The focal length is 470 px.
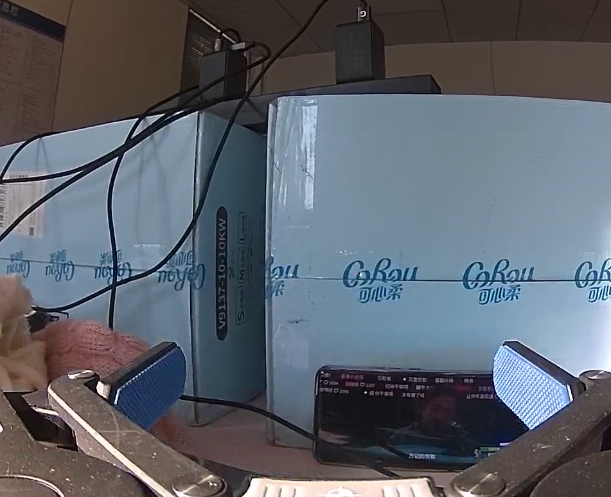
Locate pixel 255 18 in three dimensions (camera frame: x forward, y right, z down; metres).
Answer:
(3.477, -0.417, -1.810)

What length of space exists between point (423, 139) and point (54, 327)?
286 mm

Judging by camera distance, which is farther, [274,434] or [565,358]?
[274,434]

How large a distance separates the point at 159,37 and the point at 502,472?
340.2 centimetres

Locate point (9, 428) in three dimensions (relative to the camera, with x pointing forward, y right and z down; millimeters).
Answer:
(67, -51, 31)

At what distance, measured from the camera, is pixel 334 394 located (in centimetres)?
33.4

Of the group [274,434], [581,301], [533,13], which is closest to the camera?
[581,301]

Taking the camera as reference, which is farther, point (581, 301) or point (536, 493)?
point (581, 301)

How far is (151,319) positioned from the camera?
39.9 cm

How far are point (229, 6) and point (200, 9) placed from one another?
23.0cm

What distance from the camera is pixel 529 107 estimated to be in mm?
318

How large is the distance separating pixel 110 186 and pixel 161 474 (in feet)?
1.224

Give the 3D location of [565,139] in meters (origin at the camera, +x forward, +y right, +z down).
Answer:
(0.313, 0.192, -0.080)

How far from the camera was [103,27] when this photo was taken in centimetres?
244.0

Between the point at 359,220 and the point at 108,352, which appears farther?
the point at 359,220

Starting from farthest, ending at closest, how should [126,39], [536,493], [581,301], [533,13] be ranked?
[533,13]
[126,39]
[581,301]
[536,493]

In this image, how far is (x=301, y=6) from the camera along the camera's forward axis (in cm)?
327.5

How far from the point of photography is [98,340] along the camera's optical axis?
264 mm

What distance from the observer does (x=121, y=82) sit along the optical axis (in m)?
2.662

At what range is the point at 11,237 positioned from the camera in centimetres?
49.1

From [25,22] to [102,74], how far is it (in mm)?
637

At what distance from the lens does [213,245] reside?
40.4 centimetres

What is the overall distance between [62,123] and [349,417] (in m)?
2.463
